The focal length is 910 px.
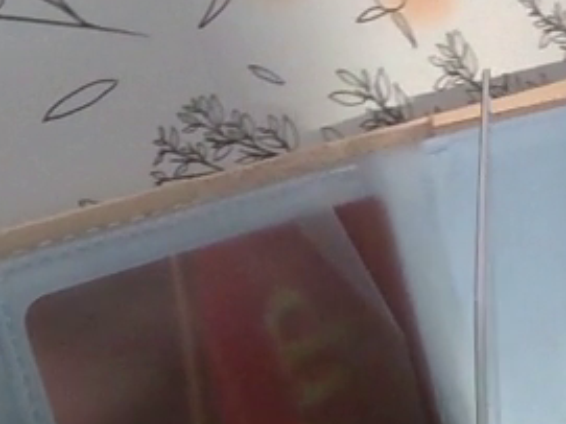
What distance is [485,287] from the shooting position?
0.501 ft

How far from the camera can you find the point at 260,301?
0.412ft

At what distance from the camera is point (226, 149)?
13.8 cm

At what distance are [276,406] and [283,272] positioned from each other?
0.018 m

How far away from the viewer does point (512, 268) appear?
0.156m

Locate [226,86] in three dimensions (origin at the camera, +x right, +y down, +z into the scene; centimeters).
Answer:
(-0.8, -1.9, 13.9)

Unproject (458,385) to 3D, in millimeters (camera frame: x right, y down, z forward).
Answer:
(29, 29, 147)

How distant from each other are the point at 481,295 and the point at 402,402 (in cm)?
2.6

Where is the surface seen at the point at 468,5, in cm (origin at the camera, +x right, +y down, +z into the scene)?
(3.4, -3.8, 16.2)

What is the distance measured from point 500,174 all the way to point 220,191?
52mm

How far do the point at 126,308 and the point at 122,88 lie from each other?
0.033 m

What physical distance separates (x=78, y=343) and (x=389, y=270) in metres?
0.050

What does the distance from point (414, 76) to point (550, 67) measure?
3.3cm

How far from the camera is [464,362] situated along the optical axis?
14.8 centimetres

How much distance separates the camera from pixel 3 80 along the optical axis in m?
0.125

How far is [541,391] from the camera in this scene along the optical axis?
15.7 centimetres

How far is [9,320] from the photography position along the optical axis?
0.110 metres

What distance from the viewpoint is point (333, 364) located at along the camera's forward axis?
0.131 m
